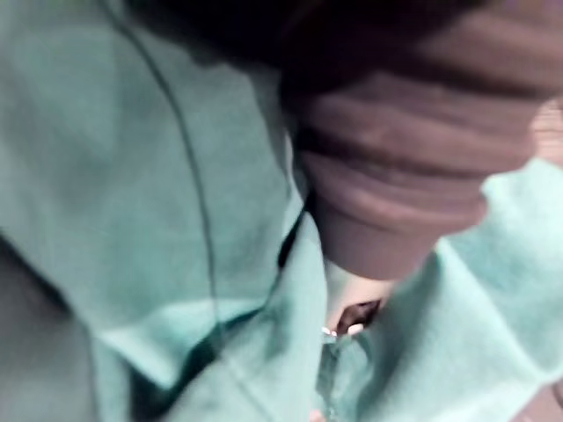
Input: i need the depth for the spot at pixel (454, 189)
(in inches)
Output: 2.7 inches
Input: Work out how far the spot at pixel (380, 194) is from the camera's viewpoint. (in inches)
Output: 2.8 inches
Input: Determine whether the spot at pixel (363, 220) is located at a distance greater than 4.2 inches from the camera. (Y/N)
Output: N
Input: Distance of the spot at pixel (351, 180) relative to the spot at pixel (74, 18)? (in inches)
Output: 3.5 inches
Input: Estimate how far from the lens the spot at pixel (396, 144) is. (in inches)
Output: 2.5 inches
Input: How long would a straight line from the spot at pixel (366, 130) to the spot at pixel (380, 194) be? (in inches)
Output: 0.7 inches
Input: Between the spot at pixel (363, 220) and the spot at pixel (396, 144), what's the distance? (in inches)
Output: 0.9 inches
Input: How far is the spot at pixel (351, 180) from where the picture was taken? (in inches)
Output: 2.8 inches
